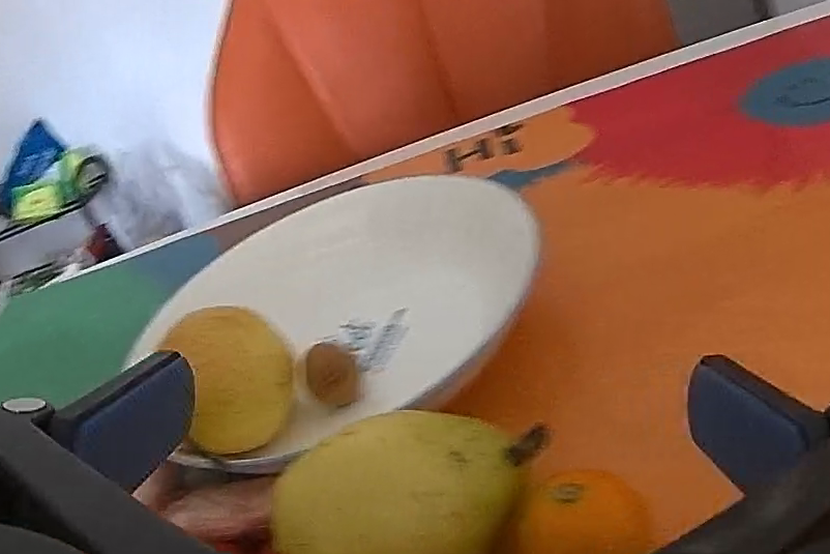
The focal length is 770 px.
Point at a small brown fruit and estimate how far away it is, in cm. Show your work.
Pixel: (331, 367)
Opposite edges: (320, 342), (344, 406)
Size in the image = √((344 - 320)² + (406 - 342)²) = 68 px
Real size ≈ 2.9 cm
Distance = focal length · real size / size in the image = 770 · 2.9 / 68 = 32.8 cm
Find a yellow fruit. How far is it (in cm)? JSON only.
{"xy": [406, 493], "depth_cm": 19.8}
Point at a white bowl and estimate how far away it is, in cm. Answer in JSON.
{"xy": [417, 273], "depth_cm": 37.9}
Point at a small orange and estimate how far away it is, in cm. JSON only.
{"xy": [579, 521], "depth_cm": 19.2}
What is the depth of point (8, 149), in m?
2.033
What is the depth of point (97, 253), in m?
1.906
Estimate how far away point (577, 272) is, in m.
0.354
